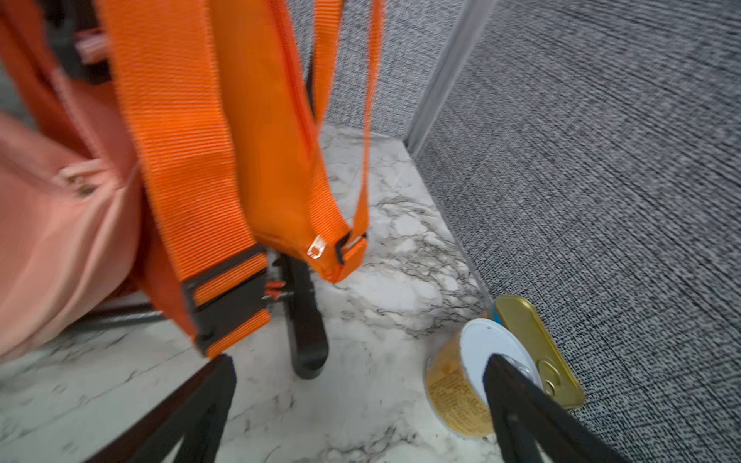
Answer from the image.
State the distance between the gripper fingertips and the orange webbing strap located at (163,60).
12.9 cm
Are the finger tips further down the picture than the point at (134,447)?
no
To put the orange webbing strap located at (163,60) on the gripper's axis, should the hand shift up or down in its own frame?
up
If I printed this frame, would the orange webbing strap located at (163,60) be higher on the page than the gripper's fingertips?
yes
